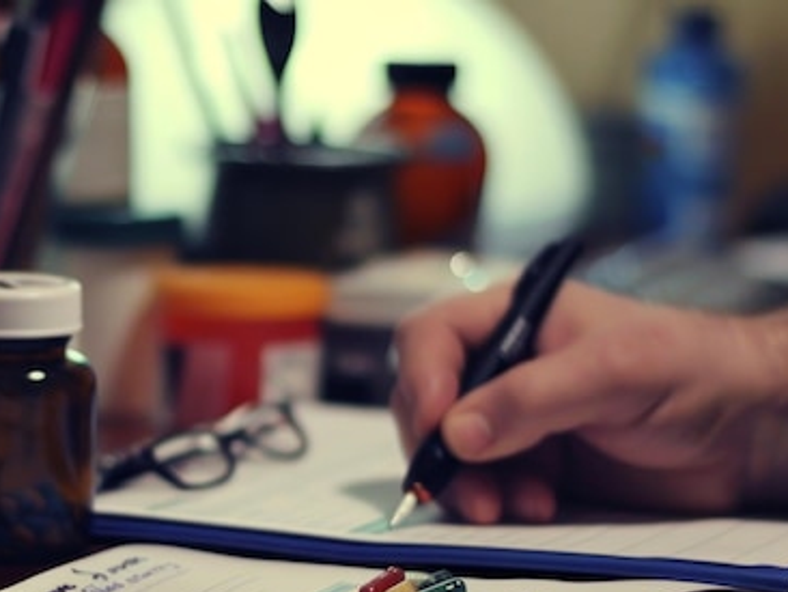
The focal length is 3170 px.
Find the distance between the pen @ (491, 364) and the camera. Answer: Approx. 1029 millimeters.
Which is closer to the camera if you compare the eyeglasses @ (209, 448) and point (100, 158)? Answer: The eyeglasses @ (209, 448).
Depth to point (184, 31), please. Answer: Approx. 1459 millimeters.
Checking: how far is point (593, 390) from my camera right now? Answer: Approx. 995 millimeters.
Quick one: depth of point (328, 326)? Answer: Approx. 1261 millimeters.
